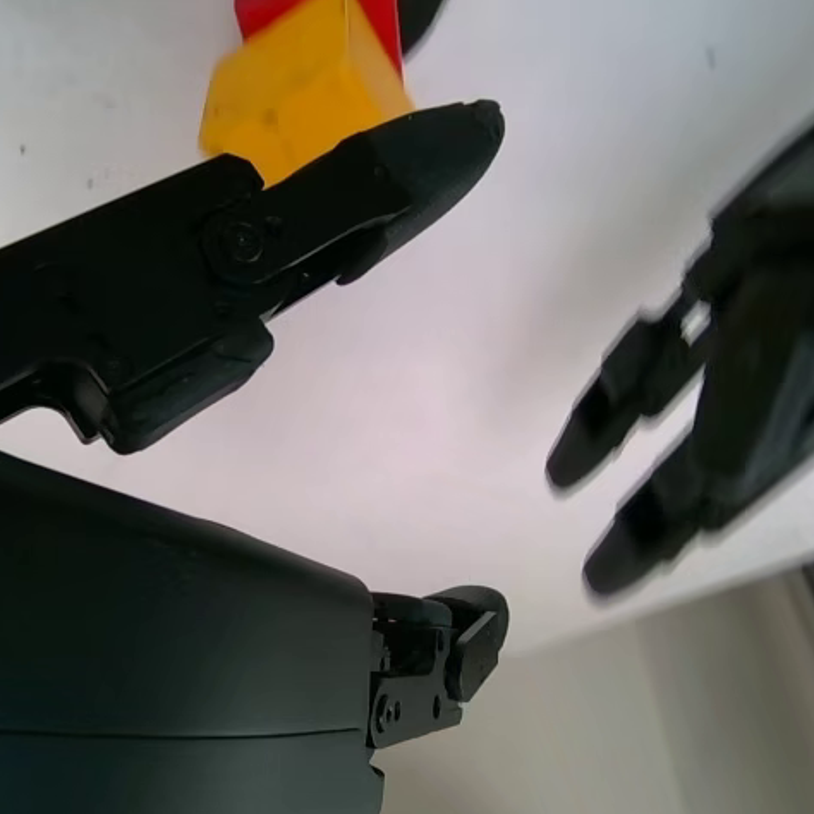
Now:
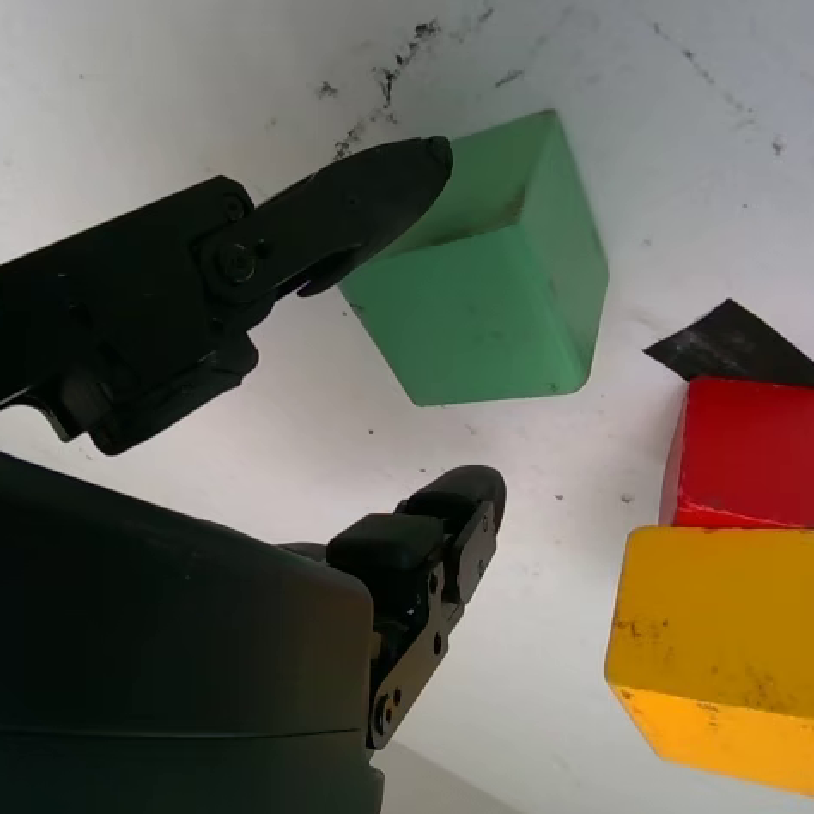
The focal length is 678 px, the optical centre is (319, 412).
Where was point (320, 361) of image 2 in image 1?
out of view
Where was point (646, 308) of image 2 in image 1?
out of view
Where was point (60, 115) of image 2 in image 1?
out of view
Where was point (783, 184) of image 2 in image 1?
out of view
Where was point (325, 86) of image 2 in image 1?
out of view
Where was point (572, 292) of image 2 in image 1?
out of view
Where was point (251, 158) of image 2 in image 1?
out of view
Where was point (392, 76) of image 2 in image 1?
out of view
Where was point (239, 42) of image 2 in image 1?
out of view
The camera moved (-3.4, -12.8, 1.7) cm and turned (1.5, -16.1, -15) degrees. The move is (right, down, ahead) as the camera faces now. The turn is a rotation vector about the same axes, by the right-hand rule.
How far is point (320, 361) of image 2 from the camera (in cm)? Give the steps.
Same point in image 1: out of view, so can't triangulate
Depth ≈ 26.8 cm
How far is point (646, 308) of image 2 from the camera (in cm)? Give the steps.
Same point in image 1: out of view, so can't triangulate
Depth ≈ 19.1 cm
